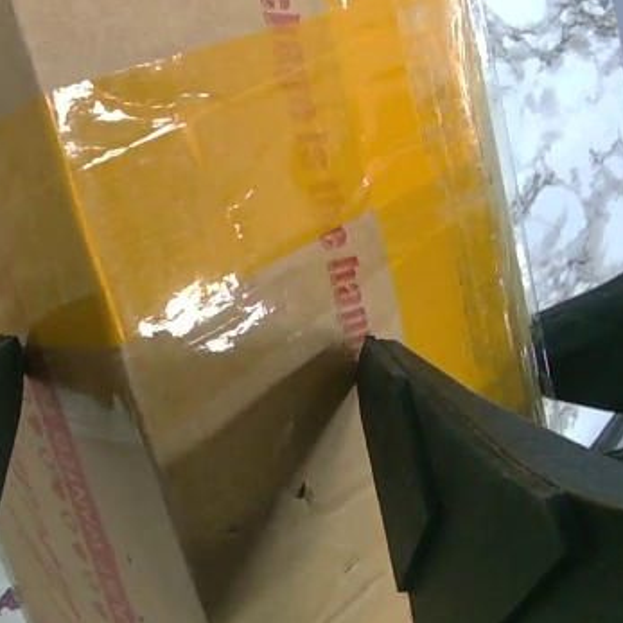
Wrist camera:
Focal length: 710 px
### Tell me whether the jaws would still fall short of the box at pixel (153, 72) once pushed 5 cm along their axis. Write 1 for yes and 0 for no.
0

